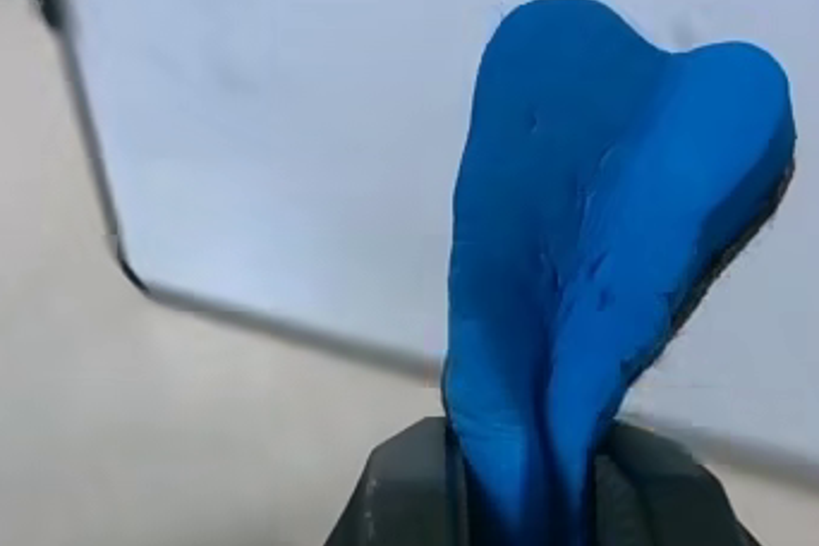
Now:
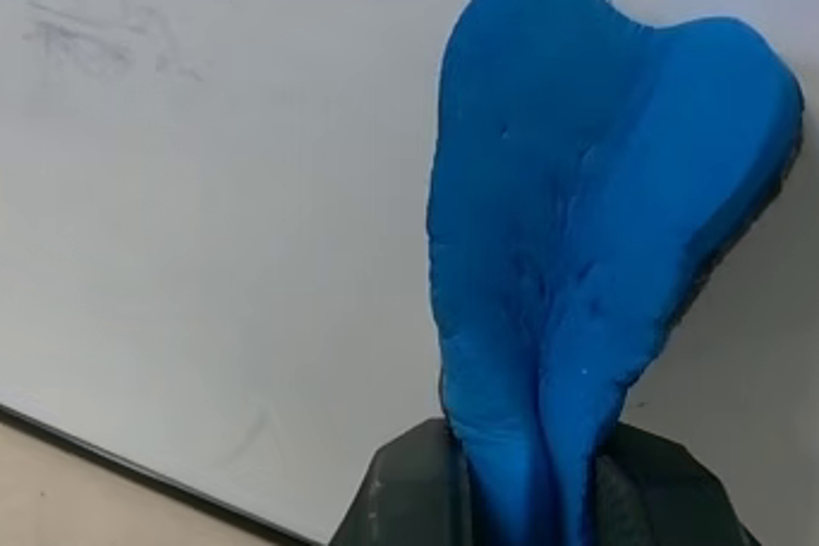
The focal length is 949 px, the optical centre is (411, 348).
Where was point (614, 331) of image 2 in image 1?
moved
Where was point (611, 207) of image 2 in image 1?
moved
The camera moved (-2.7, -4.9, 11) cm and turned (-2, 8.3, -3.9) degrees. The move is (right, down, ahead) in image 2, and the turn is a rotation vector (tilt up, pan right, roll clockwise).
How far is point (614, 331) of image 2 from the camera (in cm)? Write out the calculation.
Same point in image 1: it moved, so can't triangulate
Estimated depth ≈ 8.9 cm
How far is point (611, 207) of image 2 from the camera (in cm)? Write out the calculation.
Same point in image 1: it moved, so can't triangulate
Estimated depth ≈ 9.3 cm
